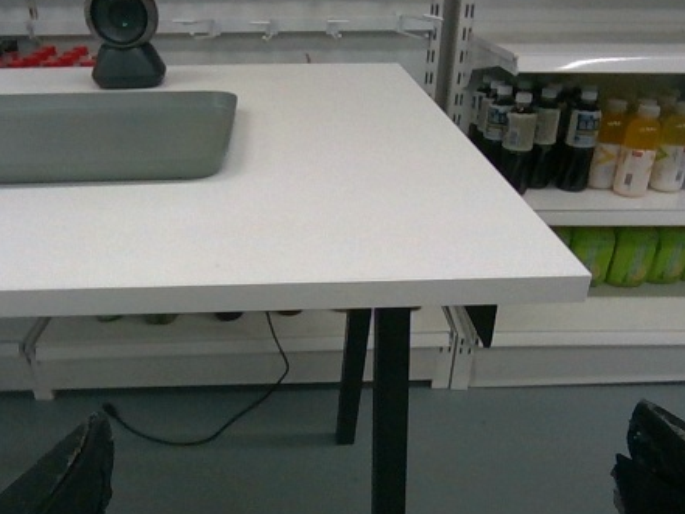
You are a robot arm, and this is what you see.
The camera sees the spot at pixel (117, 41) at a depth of 84 cm.
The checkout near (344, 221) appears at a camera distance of 48 cm.
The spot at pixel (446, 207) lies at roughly 50 cm from the camera.
